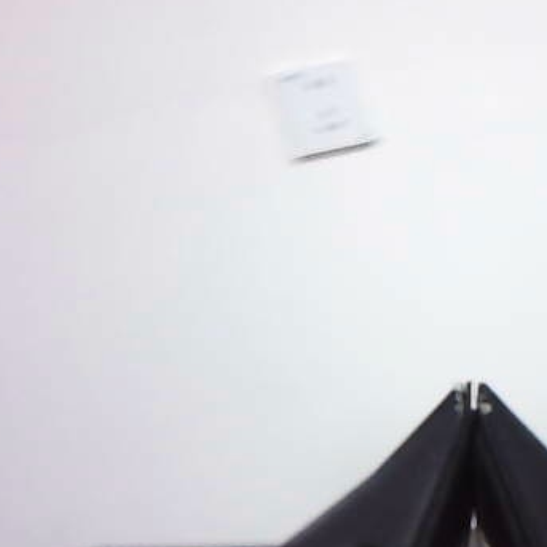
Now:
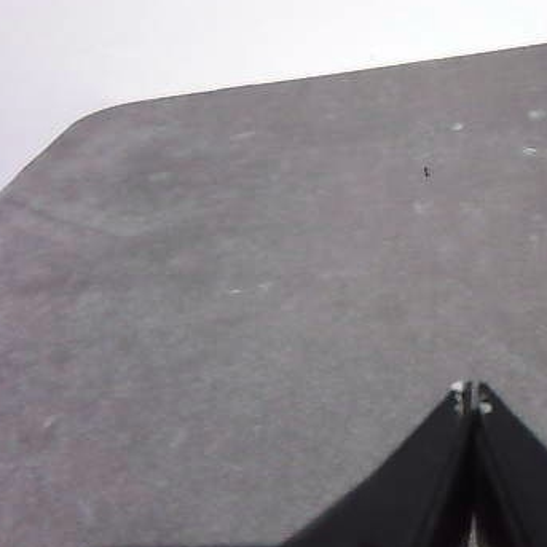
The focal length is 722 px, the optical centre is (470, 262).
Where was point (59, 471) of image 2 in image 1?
out of view
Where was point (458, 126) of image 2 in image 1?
out of view
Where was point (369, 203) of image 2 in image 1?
out of view
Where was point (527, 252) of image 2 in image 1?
out of view
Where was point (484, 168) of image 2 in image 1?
out of view
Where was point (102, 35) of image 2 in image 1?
out of view
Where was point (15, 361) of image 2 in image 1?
out of view
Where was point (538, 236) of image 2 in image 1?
out of view
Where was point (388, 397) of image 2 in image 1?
out of view
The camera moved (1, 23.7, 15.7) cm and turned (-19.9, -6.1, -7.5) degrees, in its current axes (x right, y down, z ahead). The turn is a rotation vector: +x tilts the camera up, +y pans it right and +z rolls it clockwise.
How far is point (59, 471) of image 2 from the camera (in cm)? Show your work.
Same point in image 1: out of view, so can't triangulate
Depth ≈ 30.9 cm
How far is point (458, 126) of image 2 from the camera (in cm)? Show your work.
Same point in image 1: out of view, so can't triangulate
Depth ≈ 58.6 cm
